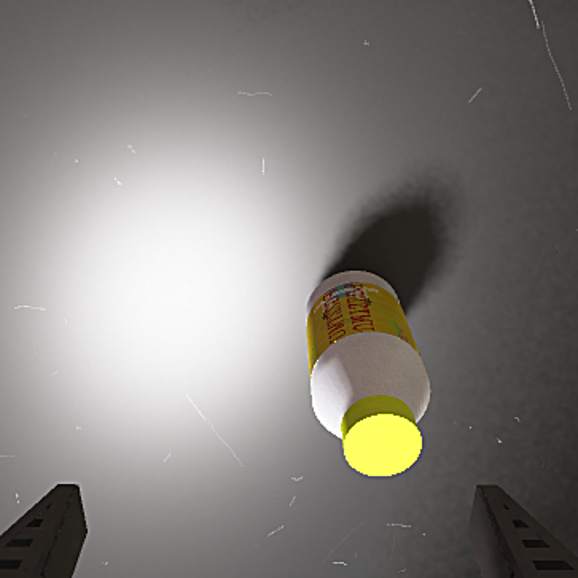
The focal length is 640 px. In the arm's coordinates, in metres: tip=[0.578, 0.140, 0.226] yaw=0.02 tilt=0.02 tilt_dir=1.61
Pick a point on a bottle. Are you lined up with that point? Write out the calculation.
Bottle: pixel (367, 371)
Where the gripper would land: (278, 221)
Offset right in the image ≈ 0.036 m
Offset up in the image ≈ -0.034 m
Image right, in the arm's axes = (cos(yaw), sin(yaw)) = (cos(0.02), sin(0.02)) = (1.000, 0.020)
Image up, in the arm's axes = (-sin(yaw), cos(yaw)) = (-0.020, 1.000)
Move = offset right · image right + offset up · image up = 0.036 · (1.000, 0.020) + (-0.034) · (-0.020, 1.000) = (0.037, -0.033) m
New position = tip + move = (0.578, 0.140) + (0.037, -0.033) = (0.615, 0.107) m
Length of the move = √(0.037² + (-0.033)²) = 0.050 m
Lined up (within 0.02 m)? 0.050 ≥ 0.02, so no
